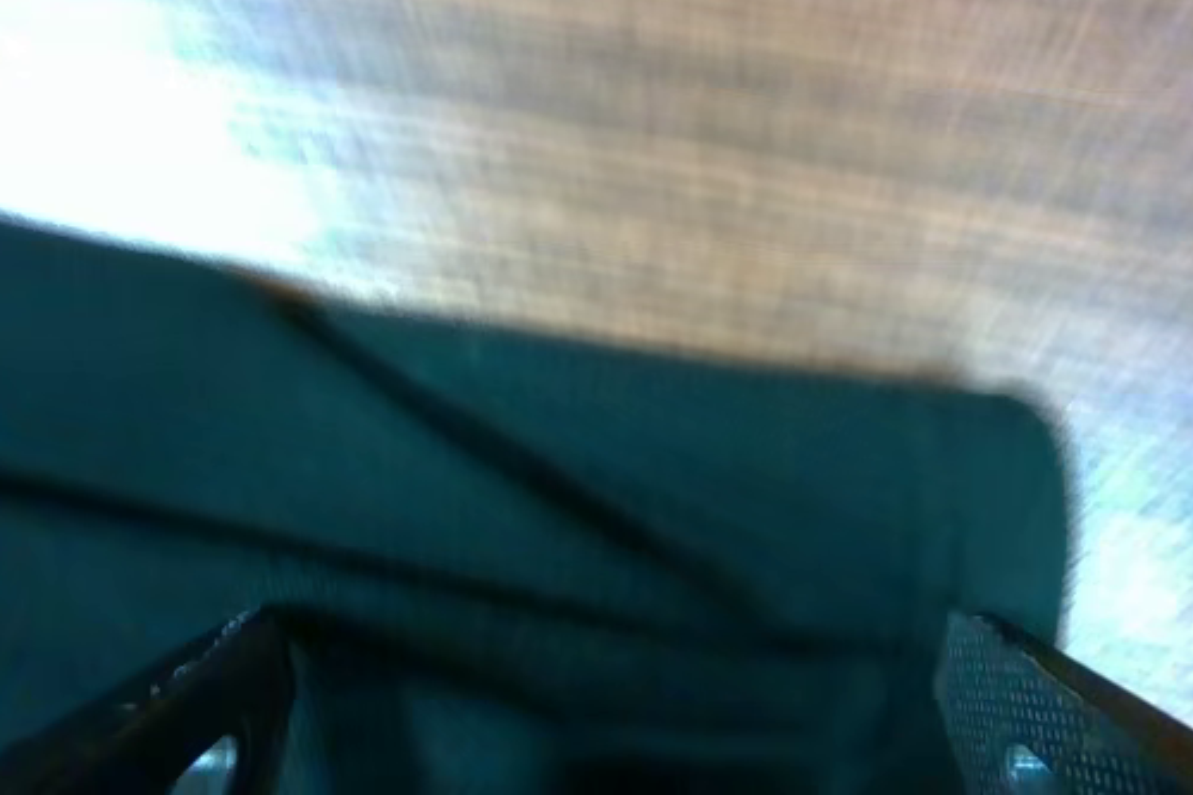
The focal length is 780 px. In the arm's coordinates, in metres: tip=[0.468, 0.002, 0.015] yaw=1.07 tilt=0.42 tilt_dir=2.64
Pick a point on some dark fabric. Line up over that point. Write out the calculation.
Dark fabric: at (671, 543)
Where the gripper would land: (633, 596)
Offset right in the image ≈ 0.006 m
Offset up in the image ≈ 0.008 m
Image right, in the arm's axes = (cos(yaw), sin(yaw)) = (cos(1.07), sin(1.07)) = (0.480, 0.877)
Image up, in the arm's axes = (-sin(yaw), cos(yaw)) = (-0.877, 0.480)
Move = offset right × image right + offset up × image up = 0.006 × (0.480, 0.877) + 0.008 × (-0.877, 0.480) = (-0.004, 0.009) m
New position = tip + move = (0.468, 0.002) + (-0.004, 0.009) = (0.464, 0.011) m
Length of the move = √((-0.004)² + 0.009²) = 0.010 m
Lined up already (within 0.02 m)? 0.010 < 0.02, so yes
